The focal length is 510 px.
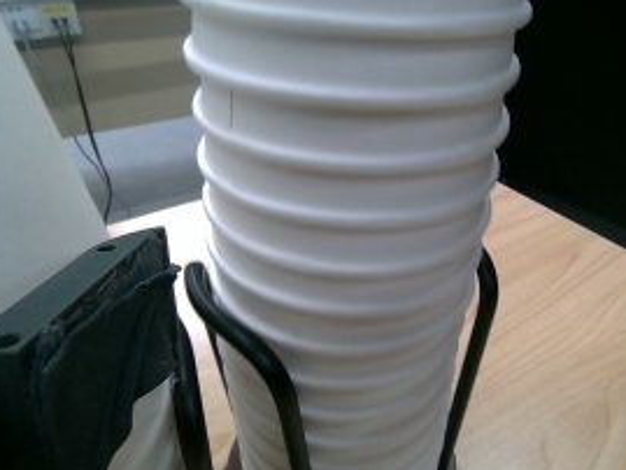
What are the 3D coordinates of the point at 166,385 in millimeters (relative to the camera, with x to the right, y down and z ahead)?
(-36, 37, 128)

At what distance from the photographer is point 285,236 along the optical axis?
4.89 inches

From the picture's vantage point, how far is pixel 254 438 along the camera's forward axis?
0.575 ft

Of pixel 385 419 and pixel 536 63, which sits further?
pixel 536 63

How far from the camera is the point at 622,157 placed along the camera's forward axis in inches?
40.69

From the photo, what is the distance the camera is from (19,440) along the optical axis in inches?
2.50

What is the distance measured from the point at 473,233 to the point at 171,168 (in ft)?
6.750

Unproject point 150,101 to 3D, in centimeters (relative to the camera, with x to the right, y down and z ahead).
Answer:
(-47.0, -39.1, 152.6)

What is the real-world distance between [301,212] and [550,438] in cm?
21.3

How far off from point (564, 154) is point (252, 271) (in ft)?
4.039

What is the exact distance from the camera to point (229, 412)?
0.276 metres

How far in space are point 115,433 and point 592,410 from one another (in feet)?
0.879

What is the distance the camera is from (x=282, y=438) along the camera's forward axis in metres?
0.163

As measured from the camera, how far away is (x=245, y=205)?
124mm

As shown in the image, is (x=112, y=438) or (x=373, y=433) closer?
(x=112, y=438)

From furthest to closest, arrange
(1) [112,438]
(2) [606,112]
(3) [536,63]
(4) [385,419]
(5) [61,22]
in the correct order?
(5) [61,22] → (3) [536,63] → (2) [606,112] → (4) [385,419] → (1) [112,438]

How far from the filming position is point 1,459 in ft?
0.211

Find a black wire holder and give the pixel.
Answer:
(250, 343)
